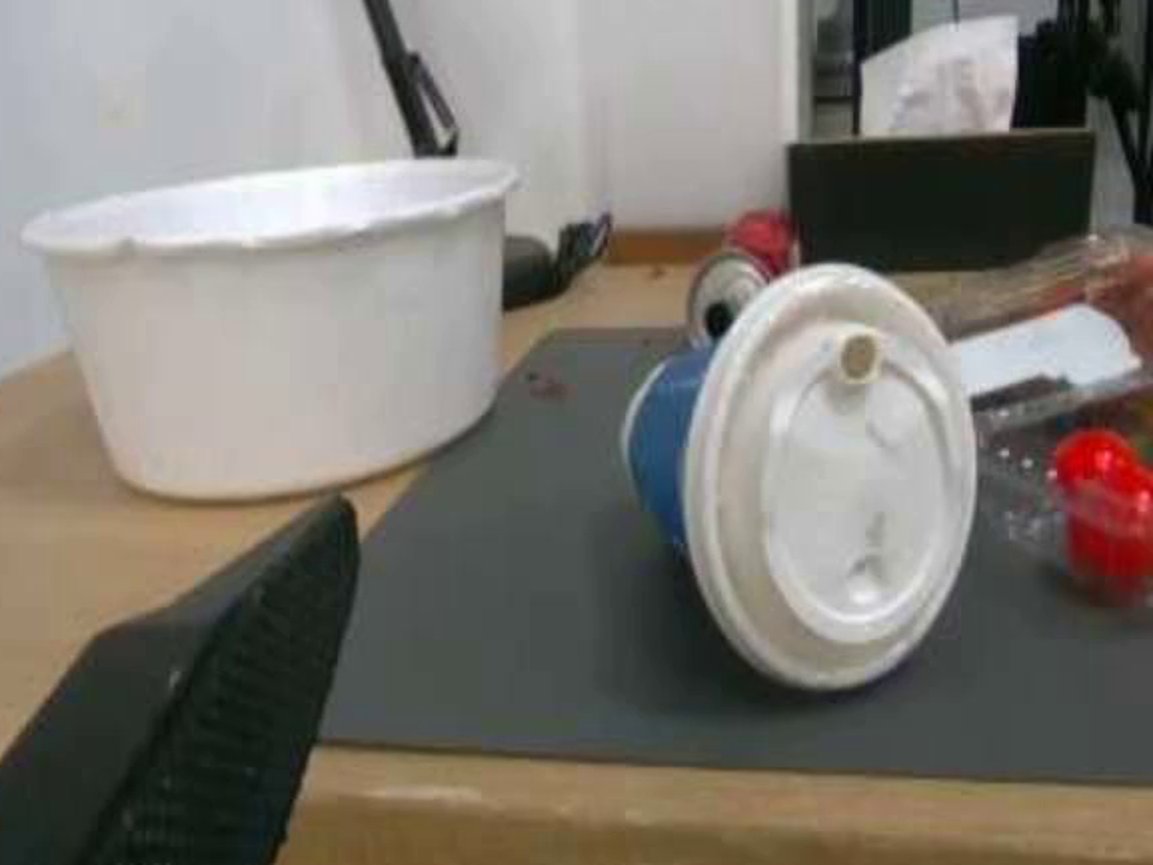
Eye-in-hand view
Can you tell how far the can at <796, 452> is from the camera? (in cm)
25.5 centimetres
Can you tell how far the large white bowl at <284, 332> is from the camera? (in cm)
39.5 centimetres
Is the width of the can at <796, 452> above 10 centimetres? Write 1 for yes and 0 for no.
0
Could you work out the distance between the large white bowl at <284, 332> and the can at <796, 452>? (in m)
0.236 metres
